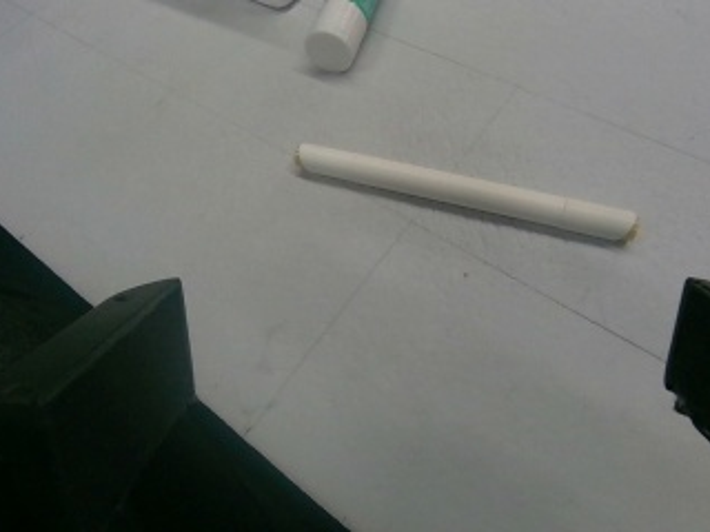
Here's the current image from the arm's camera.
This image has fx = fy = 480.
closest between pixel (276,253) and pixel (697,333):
Pixel (697,333).
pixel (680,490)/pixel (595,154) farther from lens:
Pixel (595,154).
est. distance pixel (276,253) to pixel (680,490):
6.8 in.
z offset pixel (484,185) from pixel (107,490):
5.2 in.
